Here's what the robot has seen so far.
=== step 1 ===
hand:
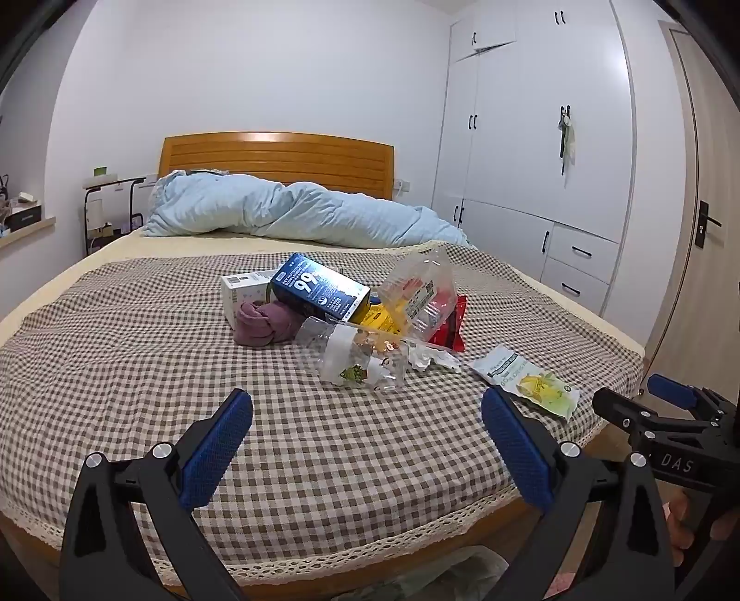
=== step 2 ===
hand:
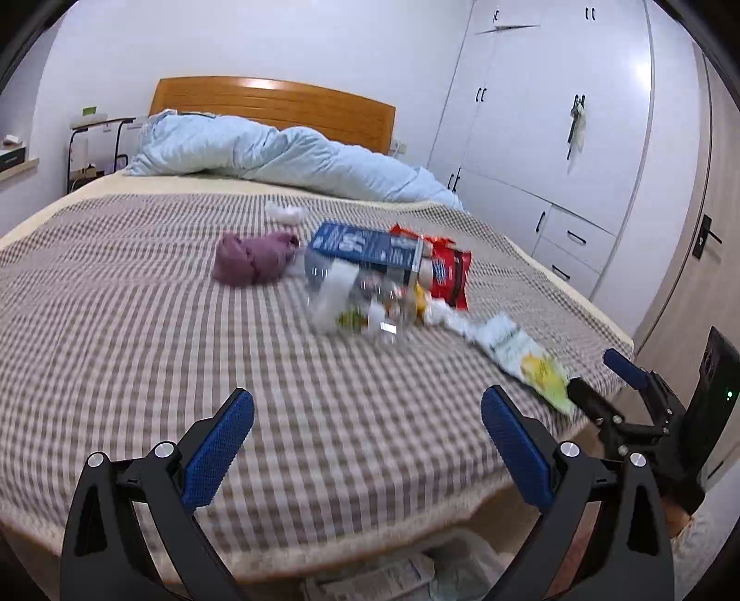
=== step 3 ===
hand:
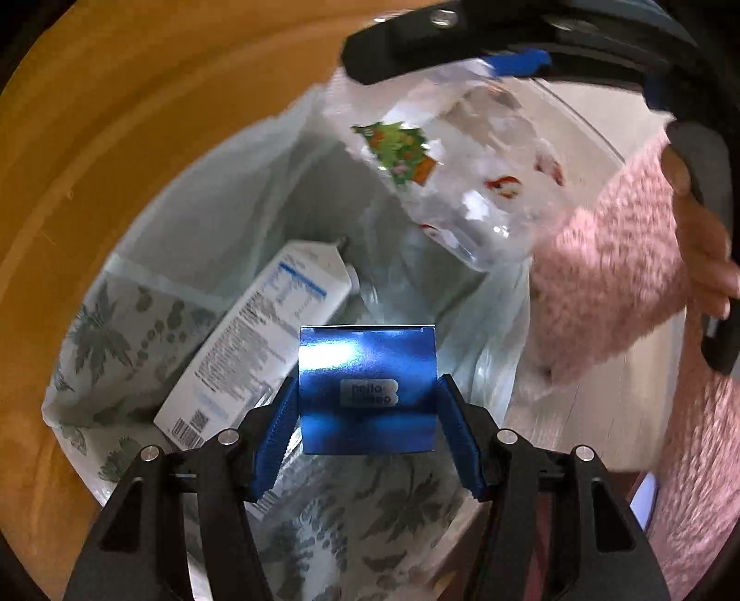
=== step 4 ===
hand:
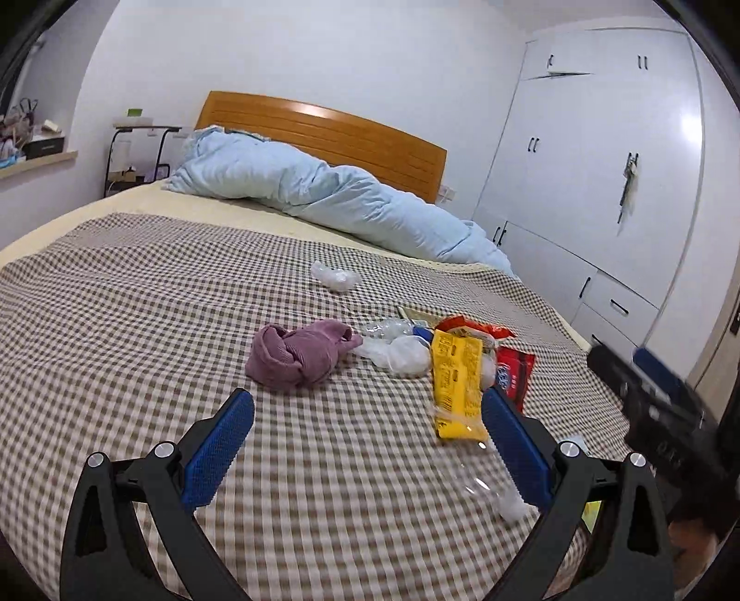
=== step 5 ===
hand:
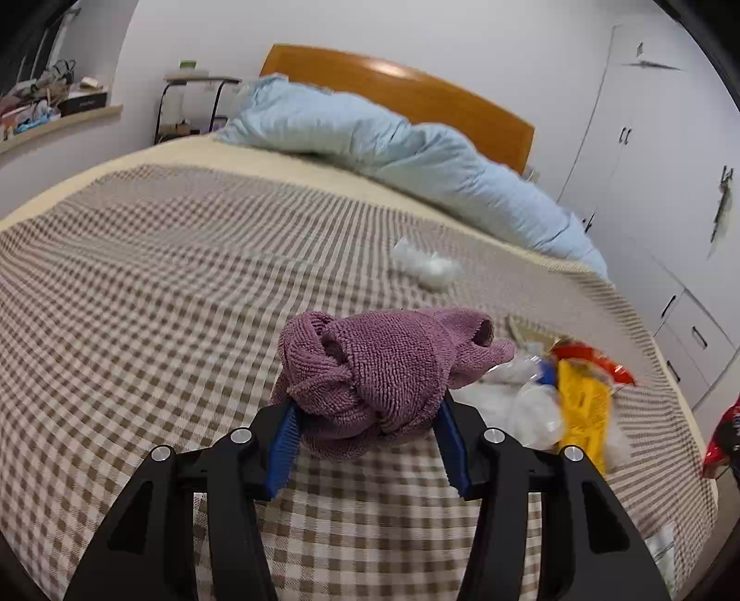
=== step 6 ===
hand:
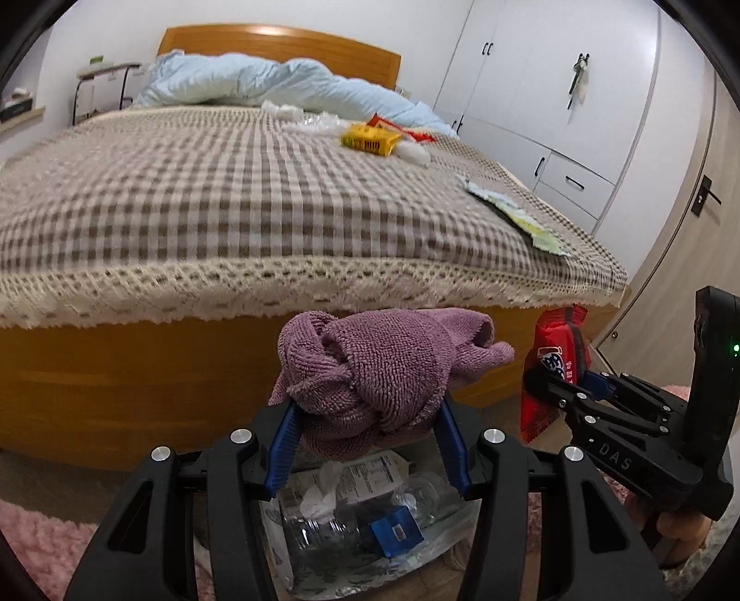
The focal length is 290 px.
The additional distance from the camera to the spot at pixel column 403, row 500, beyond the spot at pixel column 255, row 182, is 8.0 in.
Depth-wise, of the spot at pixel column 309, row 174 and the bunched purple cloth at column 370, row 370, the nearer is the bunched purple cloth at column 370, row 370.
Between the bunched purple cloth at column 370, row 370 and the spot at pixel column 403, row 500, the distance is 15.3 in.
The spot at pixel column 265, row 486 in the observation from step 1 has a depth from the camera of 7.2 in.
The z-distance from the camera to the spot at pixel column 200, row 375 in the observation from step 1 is 11.1 in.
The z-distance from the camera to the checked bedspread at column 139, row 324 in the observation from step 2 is 7.9 in.
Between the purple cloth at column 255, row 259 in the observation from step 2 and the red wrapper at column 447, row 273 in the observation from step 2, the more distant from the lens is the red wrapper.
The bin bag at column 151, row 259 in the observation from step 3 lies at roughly 4.3 in from the camera.
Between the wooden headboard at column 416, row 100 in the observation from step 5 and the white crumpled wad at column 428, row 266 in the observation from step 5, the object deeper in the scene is the wooden headboard.
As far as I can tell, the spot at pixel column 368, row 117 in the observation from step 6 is 33.8 in from the camera.
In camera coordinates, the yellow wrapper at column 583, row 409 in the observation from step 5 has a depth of 8.0 in.
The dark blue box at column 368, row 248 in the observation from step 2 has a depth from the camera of 12.8 in.
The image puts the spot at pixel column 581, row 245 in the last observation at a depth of 16.5 in.
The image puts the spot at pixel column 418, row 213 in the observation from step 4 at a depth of 35.8 in.
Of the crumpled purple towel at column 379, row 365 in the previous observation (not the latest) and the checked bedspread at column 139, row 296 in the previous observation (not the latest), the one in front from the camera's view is the crumpled purple towel.
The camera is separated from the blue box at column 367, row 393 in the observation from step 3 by 4.6 in.
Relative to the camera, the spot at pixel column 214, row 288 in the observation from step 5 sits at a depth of 9.0 in.
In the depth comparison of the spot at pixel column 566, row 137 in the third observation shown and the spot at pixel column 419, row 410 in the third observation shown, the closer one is the spot at pixel column 419, row 410 in the third observation shown.
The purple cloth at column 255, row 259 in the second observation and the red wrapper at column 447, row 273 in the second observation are 10.7 in apart.
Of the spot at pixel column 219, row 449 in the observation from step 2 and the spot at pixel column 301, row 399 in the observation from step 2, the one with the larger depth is the spot at pixel column 301, row 399 in the observation from step 2.
